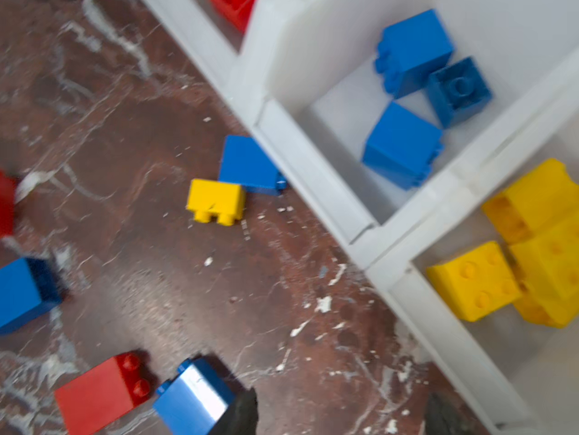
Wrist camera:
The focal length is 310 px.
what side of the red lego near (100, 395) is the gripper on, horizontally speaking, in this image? Right
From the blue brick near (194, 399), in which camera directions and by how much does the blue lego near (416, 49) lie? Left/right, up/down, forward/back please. 0.135 m to the right; 0.202 m up; 0.018 m forward
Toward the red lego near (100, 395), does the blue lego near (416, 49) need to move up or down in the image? Down
